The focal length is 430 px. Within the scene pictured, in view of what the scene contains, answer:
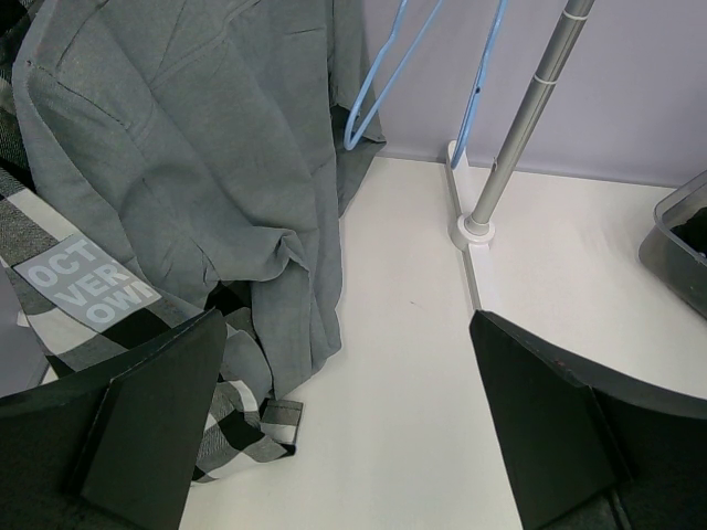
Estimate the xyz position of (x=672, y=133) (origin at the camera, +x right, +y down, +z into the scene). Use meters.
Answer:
(0.508, -0.218, 0.683)

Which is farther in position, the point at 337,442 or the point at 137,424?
the point at 337,442

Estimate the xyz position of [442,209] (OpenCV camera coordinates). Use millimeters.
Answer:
(133, -91, 656)

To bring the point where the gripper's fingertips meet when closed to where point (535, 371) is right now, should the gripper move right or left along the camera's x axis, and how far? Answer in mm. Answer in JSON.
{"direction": "right", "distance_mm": 44}

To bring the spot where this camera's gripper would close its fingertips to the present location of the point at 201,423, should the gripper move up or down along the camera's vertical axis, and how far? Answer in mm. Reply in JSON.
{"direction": "down", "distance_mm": 27}

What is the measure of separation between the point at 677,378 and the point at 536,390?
570 mm

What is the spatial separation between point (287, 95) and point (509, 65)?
0.343 meters

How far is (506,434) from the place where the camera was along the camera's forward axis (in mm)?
120

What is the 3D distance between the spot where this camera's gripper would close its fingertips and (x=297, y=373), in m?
0.311

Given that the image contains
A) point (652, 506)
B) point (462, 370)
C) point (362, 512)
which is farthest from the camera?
point (462, 370)

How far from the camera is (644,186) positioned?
2.425 feet

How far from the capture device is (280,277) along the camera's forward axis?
0.415 m

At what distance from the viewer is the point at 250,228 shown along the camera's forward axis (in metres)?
0.416

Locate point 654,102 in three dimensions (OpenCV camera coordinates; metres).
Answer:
(0.450, -0.251, 0.639)

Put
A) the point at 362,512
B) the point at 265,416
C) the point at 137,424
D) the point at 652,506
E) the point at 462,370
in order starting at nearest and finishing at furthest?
1. the point at 652,506
2. the point at 137,424
3. the point at 362,512
4. the point at 265,416
5. the point at 462,370

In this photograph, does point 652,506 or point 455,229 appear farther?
point 455,229

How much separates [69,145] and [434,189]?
534 millimetres

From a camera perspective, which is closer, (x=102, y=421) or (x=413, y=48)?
(x=102, y=421)

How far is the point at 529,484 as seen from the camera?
0.105 metres

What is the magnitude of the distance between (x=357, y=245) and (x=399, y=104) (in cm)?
23.8

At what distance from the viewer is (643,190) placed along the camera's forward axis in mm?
733

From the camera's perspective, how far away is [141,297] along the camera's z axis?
0.298m

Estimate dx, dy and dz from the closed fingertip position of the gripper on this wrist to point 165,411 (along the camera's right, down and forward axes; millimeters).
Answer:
(-44, 15, -47)

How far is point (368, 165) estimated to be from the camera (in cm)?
64.6

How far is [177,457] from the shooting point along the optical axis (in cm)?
10.9

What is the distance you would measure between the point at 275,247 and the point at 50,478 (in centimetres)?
34.5

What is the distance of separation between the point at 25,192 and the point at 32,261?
4.6 cm
